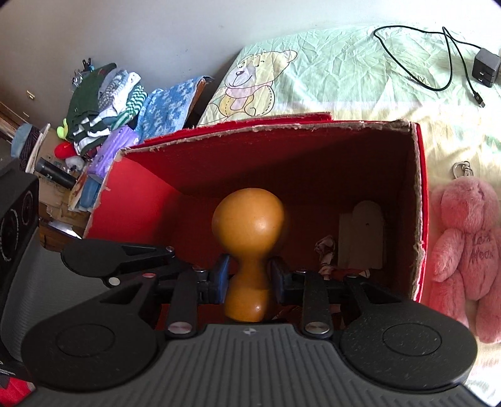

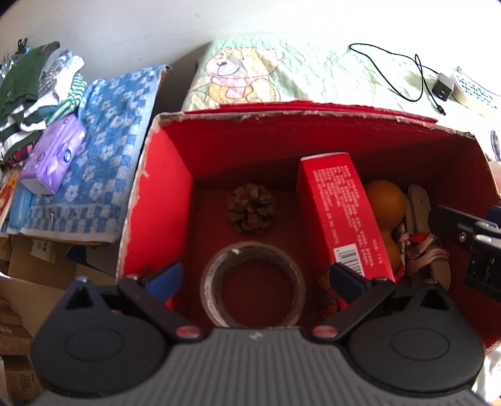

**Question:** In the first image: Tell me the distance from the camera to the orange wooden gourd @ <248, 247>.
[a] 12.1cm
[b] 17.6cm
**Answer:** [a]

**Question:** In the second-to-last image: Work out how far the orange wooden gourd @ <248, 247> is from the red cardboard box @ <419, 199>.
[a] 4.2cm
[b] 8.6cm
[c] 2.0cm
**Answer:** [b]

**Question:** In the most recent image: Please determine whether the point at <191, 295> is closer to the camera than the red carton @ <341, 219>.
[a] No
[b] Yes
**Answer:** [a]

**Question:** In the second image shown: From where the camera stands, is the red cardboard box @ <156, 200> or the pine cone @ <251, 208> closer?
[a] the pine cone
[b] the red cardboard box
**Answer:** [b]

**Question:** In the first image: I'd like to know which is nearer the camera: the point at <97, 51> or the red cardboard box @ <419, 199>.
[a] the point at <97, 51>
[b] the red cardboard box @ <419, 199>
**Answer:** [b]

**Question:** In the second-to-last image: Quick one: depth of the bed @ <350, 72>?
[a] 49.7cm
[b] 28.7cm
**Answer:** [b]

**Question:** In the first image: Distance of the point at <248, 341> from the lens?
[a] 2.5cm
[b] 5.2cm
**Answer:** [b]

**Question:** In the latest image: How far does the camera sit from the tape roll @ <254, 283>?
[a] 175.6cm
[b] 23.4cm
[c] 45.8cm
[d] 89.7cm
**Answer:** [b]

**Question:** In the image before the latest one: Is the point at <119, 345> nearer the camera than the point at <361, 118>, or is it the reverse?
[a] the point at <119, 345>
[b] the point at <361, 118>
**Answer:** [a]

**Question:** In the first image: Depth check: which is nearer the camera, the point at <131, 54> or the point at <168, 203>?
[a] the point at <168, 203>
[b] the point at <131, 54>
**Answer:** [a]

